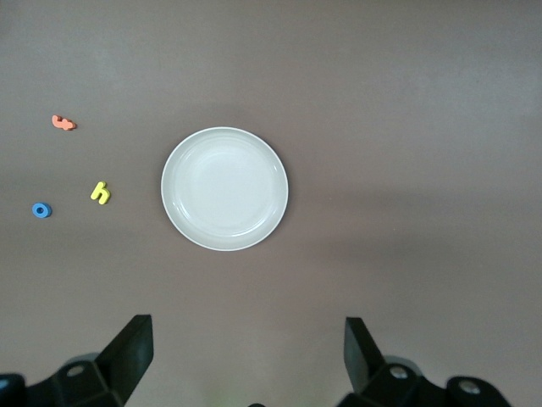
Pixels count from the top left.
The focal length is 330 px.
Which lies at the greater depth: the surface at (172, 278) or the surface at (371, 76)? surface at (172, 278)
Please give distance of the surface at (196, 278) from the surface at (334, 390). In centimetres, please. No need to be exact. 36
Guess how far the surface at (257, 181) is from the lens. In centimetres, please. No need to be exact. 53
Need to know if the surface at (334, 390) is further from the camera than the surface at (275, 106). Yes.
What's the range from the camera to the surface at (196, 278) in centimetres? No need to be exact. 58
Now find how far the surface at (166, 253) is from the surface at (172, 278). In centimetres, please. No need to be exact. 5
